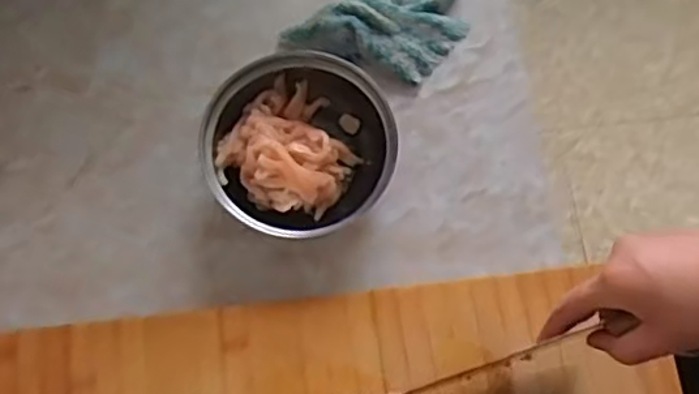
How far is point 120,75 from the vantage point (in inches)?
24.77

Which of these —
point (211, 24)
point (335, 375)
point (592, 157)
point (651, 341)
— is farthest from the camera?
point (592, 157)

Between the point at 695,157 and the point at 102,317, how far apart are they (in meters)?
1.164

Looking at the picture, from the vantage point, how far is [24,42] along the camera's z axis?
62.9 cm

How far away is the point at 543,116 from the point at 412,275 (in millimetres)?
906

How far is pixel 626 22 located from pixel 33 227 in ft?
4.154

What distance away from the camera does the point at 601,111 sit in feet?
4.616

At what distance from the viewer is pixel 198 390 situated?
530 millimetres

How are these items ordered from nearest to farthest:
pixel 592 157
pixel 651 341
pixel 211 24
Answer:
pixel 651 341 < pixel 211 24 < pixel 592 157

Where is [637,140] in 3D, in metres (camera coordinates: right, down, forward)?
(0.535, -0.106, 1.394)

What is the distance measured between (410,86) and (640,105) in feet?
3.082

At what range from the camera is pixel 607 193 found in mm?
1347

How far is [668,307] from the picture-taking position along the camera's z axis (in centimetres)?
41.7

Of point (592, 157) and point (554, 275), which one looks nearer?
point (554, 275)

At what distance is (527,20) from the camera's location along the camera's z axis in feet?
4.808

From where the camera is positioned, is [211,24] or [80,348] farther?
[211,24]

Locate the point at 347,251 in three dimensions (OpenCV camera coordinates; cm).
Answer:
(-0.2, 4.2, 58.1)

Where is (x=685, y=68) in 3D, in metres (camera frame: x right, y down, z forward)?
(0.653, -0.250, 1.457)

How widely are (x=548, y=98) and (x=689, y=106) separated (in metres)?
0.270

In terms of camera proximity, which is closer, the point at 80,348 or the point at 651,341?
the point at 651,341

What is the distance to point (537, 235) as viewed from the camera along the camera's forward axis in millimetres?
586

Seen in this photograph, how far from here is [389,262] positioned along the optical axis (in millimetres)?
577

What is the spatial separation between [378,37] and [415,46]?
3.3 cm
